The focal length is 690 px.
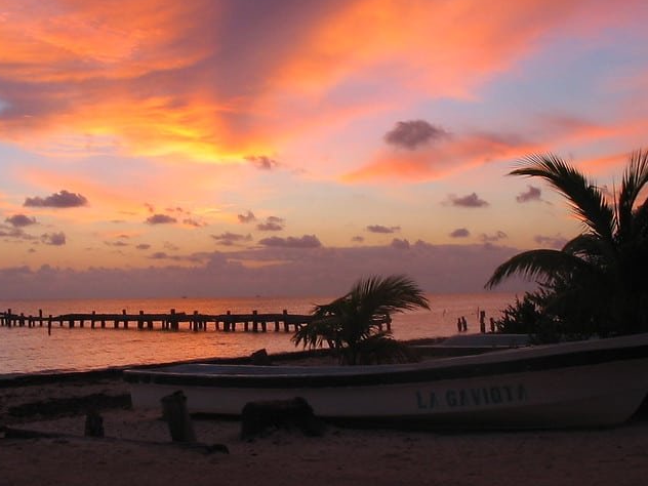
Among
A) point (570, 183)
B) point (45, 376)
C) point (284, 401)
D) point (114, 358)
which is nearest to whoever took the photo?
point (284, 401)

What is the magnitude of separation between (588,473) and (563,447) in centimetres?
131

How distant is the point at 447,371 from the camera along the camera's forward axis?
8697 millimetres

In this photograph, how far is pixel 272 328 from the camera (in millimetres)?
72388

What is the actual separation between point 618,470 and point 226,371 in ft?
24.8

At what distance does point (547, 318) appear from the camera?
42.7ft

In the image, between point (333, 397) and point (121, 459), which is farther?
point (333, 397)

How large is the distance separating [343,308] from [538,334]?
3.72 m

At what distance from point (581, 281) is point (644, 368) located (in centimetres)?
254

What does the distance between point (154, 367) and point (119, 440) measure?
11.5 m

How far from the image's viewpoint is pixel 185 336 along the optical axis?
187 ft

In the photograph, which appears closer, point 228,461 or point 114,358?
point 228,461

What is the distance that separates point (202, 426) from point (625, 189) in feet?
24.1

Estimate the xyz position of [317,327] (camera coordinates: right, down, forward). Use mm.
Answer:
(-117, 1449, 11820)

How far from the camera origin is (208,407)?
35.5ft

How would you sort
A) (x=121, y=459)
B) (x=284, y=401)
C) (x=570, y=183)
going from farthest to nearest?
(x=570, y=183)
(x=284, y=401)
(x=121, y=459)

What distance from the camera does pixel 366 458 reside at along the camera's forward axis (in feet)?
24.1

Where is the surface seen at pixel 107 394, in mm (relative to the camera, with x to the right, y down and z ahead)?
(-4695, 3276, 14833)

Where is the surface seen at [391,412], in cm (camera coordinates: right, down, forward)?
(89, 226, 923)

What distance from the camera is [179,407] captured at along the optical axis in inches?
315

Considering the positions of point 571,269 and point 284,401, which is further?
point 571,269

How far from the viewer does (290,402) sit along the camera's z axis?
8994mm

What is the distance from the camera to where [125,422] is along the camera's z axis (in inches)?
434
